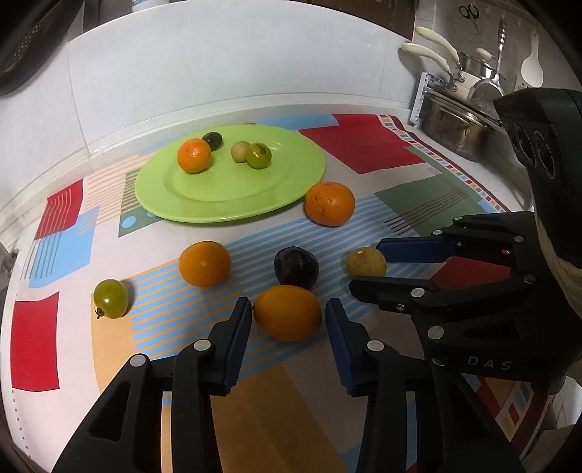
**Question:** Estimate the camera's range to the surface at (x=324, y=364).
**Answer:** 117mm

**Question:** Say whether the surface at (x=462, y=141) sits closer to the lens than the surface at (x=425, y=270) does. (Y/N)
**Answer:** N

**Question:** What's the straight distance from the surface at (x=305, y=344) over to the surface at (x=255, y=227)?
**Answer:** 103mm

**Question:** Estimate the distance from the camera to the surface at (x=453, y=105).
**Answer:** 326mm

